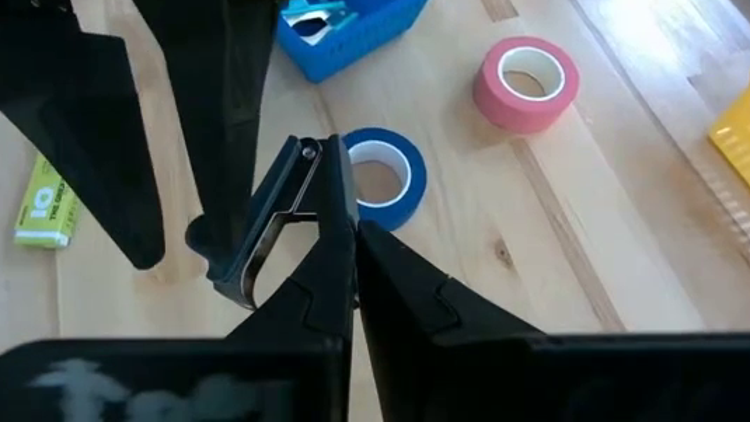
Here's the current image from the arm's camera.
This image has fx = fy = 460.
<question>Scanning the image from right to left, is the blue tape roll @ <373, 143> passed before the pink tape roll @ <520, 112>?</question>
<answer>no</answer>
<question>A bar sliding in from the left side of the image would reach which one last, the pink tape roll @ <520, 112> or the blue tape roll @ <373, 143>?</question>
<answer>the pink tape roll</answer>
